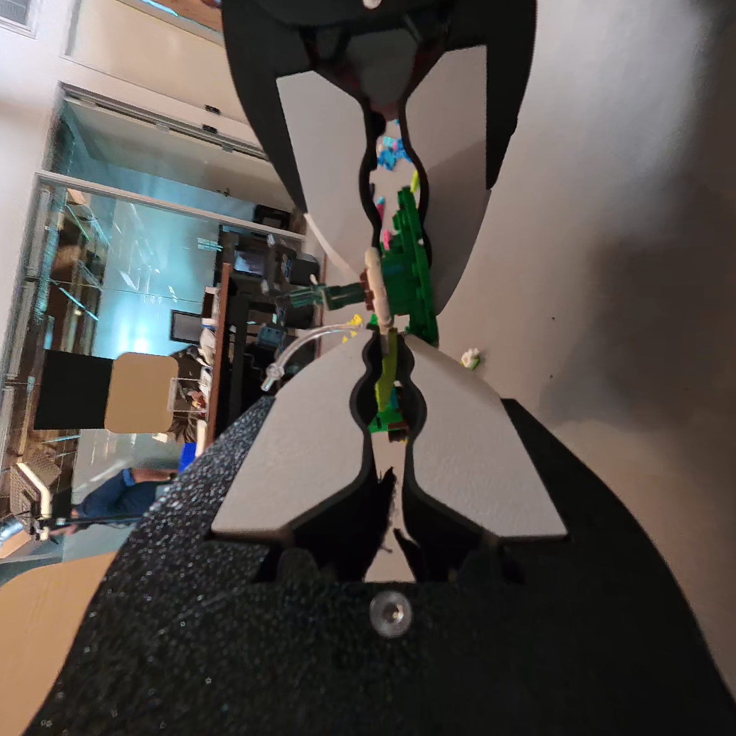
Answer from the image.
<question>I need to know if the spot at x=182, y=142 is closer than 990 centimetres to the camera. Answer yes or no.</question>
<answer>yes</answer>
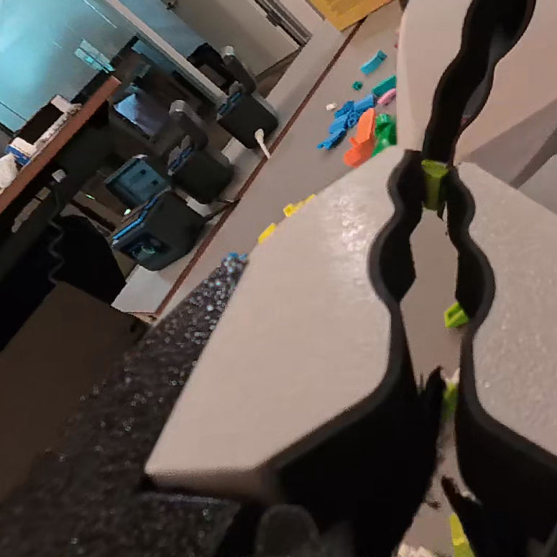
<question>I need to know if the spot at x=312, y=19 is closer than 340 centimetres to the camera. Answer yes or no.</question>
<answer>no</answer>
